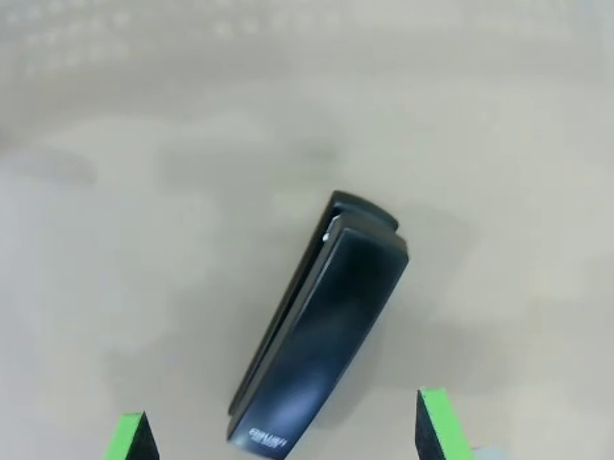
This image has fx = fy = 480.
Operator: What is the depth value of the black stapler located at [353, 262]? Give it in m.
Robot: The depth is 0.162 meters.
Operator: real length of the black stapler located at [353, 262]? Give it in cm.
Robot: I'd guess 11.9 centimeters.
